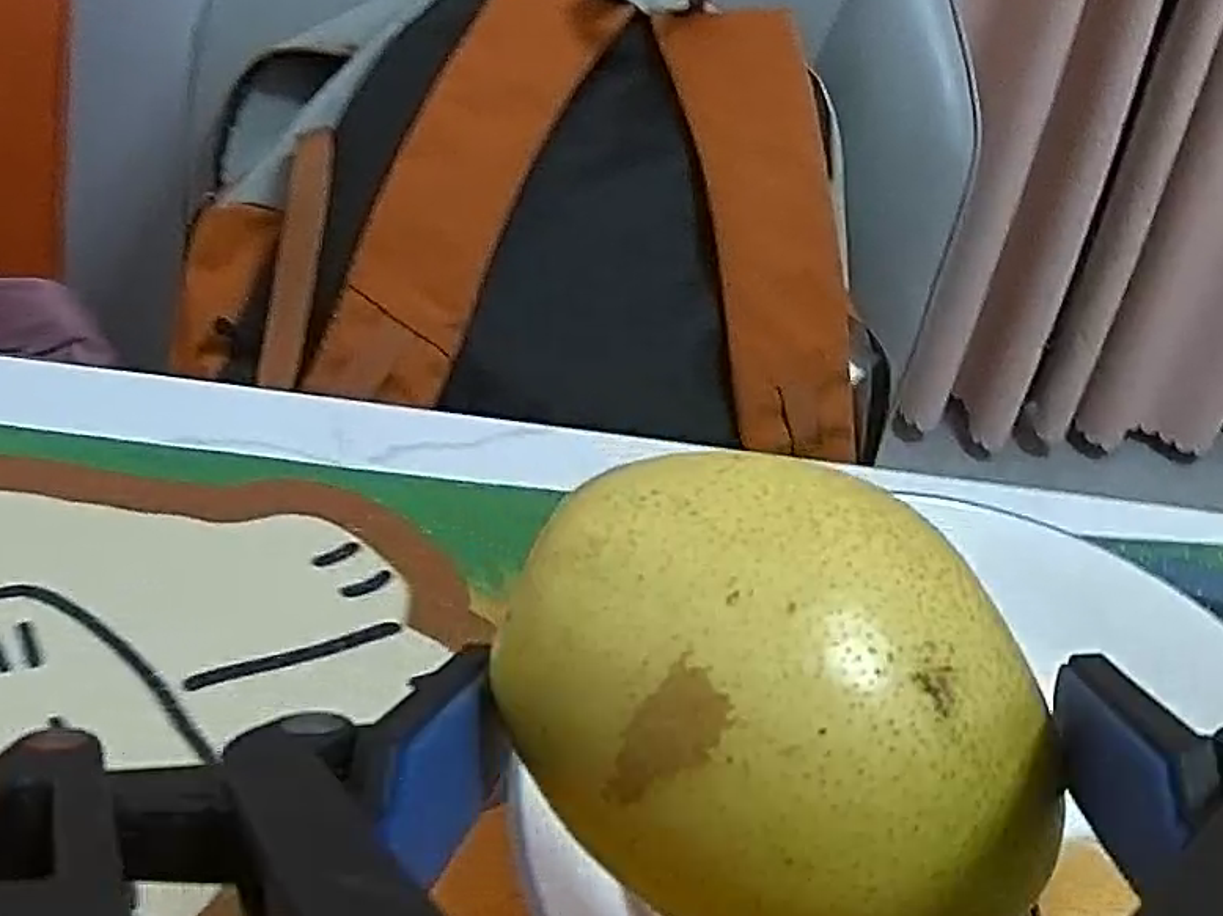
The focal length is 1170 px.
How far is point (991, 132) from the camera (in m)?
1.468
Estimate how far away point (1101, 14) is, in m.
1.370
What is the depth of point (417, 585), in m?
0.305
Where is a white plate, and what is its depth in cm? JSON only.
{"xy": [1068, 596], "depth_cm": 31.3}
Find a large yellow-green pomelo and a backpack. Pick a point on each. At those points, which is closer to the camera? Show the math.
Large yellow-green pomelo: at (753, 681), depth ≈ 11.4 cm
Backpack: at (517, 198), depth ≈ 56.0 cm
Compare the depths: 11.4 < 56.0
Closer to the camera: large yellow-green pomelo
